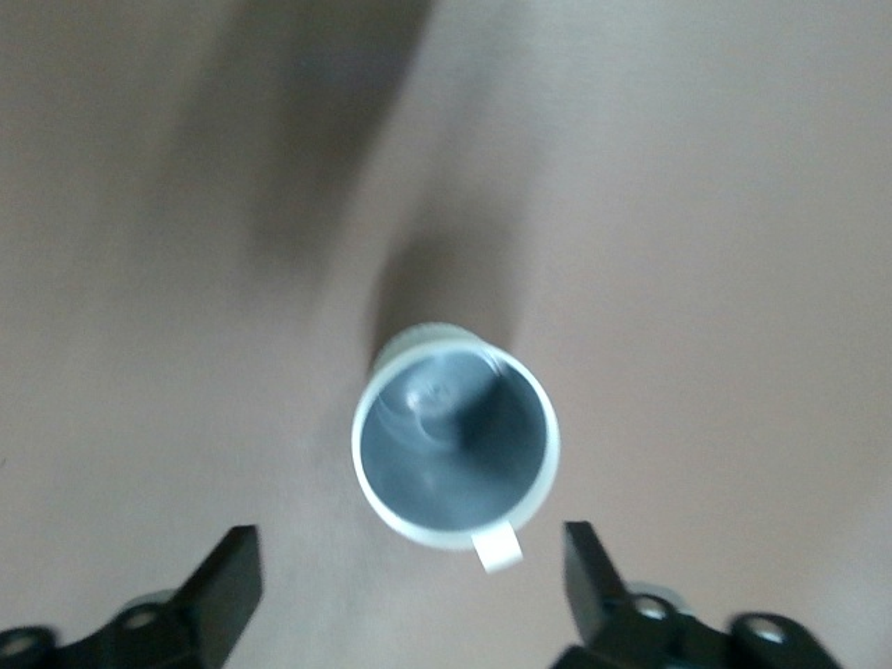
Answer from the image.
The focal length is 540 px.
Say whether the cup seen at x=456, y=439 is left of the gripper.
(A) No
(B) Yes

(A)

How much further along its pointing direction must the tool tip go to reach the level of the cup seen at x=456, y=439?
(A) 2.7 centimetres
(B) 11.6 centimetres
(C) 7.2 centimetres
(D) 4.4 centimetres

(B)

